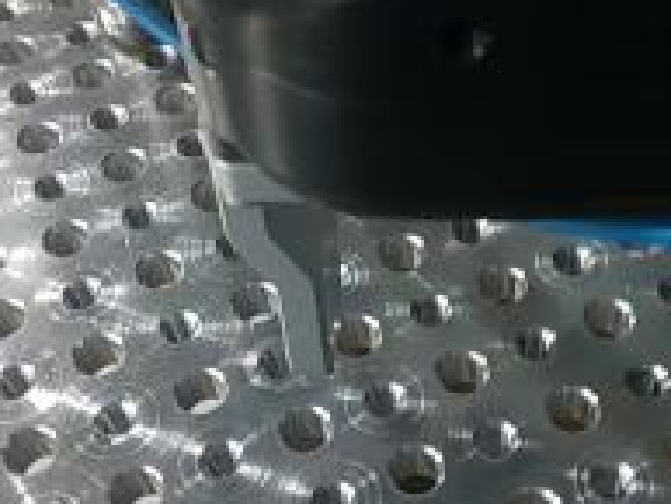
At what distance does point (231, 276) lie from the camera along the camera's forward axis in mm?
199

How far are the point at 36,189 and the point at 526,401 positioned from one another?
106mm

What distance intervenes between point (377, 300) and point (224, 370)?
0.03 metres

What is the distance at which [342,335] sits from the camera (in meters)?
0.19

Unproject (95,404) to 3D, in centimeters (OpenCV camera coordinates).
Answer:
(-4.1, 2.6, 18.4)

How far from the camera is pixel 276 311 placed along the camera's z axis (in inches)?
7.59

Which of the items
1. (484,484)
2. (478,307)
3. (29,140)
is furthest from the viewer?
(29,140)

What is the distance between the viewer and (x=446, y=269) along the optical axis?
0.638ft

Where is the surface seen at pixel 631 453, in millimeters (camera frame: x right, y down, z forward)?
(48, 33, 168)

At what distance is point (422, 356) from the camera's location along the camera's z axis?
0.602 feet

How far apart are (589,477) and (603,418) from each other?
11 millimetres

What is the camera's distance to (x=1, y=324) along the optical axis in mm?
201

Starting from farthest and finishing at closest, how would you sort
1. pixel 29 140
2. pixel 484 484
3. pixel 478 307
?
pixel 29 140, pixel 478 307, pixel 484 484

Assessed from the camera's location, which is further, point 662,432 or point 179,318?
point 179,318

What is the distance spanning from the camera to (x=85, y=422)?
18.2cm

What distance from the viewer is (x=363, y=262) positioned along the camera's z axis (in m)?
0.20

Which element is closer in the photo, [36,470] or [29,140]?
[36,470]

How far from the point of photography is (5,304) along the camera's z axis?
0.657 ft

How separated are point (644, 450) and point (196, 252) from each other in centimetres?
9.0

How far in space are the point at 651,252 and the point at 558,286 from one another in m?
0.02

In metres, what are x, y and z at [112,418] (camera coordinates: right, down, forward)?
(-0.037, 0.028, 0.183)

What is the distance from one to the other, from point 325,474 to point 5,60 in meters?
0.13
